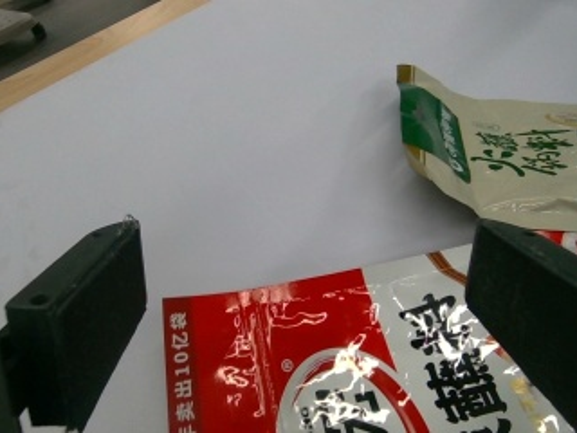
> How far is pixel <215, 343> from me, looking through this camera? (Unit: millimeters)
Roughly 180 millimeters.
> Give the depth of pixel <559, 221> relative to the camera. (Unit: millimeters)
Roughly 208 millimeters from the viewpoint.
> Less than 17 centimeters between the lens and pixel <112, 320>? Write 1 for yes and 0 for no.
1
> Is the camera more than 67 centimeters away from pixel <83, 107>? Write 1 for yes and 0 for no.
0
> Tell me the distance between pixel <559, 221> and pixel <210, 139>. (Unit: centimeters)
Roughly 21.7 centimeters.
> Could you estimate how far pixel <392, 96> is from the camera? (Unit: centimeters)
About 29.8 centimeters from the camera.
